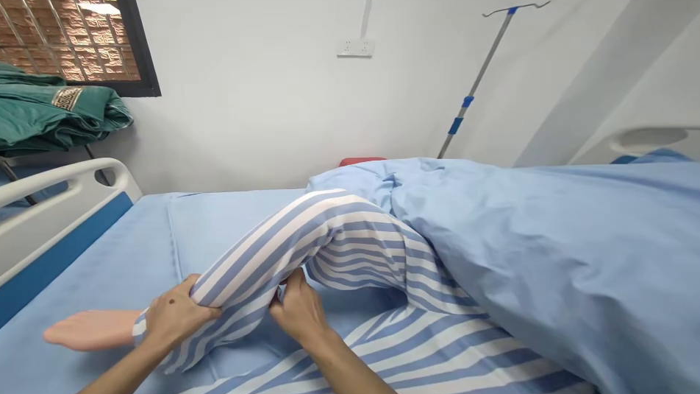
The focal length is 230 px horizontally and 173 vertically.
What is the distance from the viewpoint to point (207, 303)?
310 mm

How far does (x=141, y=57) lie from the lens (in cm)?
74.6

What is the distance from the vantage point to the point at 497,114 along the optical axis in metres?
1.315

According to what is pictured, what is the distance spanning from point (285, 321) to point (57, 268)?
592 millimetres

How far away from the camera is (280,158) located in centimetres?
114.3

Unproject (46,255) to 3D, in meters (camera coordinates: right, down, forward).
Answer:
(-0.681, 0.188, 0.351)

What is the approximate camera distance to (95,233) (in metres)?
0.497

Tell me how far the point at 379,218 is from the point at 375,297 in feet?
1.076

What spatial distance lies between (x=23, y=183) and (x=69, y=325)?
0.404 metres

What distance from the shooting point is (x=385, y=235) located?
361 millimetres

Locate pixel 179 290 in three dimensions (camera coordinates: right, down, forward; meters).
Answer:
(-0.248, 0.187, 0.295)

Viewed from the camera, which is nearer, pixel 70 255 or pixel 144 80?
pixel 70 255

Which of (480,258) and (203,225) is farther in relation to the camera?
(203,225)

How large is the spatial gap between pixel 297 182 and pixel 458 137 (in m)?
0.910

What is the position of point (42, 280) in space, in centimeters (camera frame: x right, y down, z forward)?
(-66.8, 25.7, 34.1)

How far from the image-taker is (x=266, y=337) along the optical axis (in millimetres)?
401

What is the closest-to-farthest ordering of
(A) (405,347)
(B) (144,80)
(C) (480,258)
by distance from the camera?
(C) (480,258), (A) (405,347), (B) (144,80)

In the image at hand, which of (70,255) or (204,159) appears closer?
(70,255)

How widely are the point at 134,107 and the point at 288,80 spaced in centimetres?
81.7

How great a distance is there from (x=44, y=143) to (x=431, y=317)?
1.398 m

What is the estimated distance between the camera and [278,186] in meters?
1.256

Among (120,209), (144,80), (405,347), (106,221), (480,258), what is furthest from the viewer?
(144,80)

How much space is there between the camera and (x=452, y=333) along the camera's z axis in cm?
43.2
